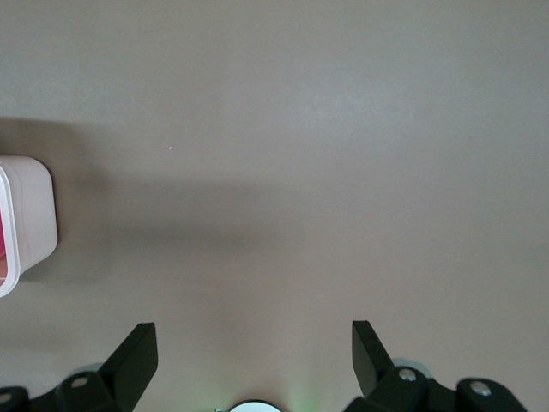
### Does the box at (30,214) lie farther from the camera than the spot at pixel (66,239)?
No

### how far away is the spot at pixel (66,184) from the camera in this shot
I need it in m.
Approximately 0.62 m

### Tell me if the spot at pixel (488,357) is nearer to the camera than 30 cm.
No

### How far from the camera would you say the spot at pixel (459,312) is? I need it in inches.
Approximately 25 in

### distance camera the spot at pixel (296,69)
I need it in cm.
Approximately 56 cm

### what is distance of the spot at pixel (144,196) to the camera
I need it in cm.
Approximately 62 cm

